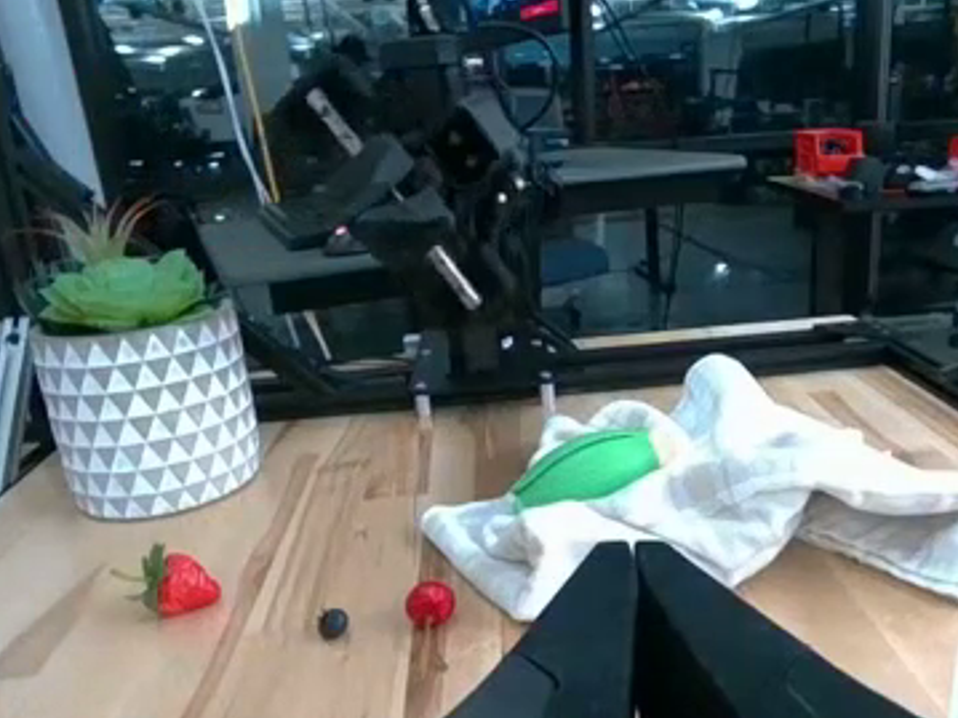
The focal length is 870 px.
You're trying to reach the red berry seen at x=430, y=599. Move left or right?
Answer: Left.
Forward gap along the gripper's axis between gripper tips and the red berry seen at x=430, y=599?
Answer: Around 28 centimetres.
